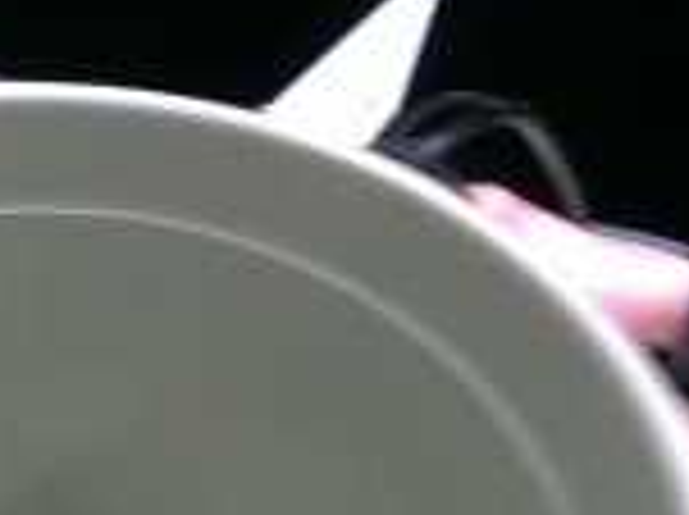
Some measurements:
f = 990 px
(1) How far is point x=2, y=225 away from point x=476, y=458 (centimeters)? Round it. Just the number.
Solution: 13
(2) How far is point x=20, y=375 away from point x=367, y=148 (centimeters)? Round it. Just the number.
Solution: 18
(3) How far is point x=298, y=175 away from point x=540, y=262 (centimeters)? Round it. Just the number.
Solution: 6
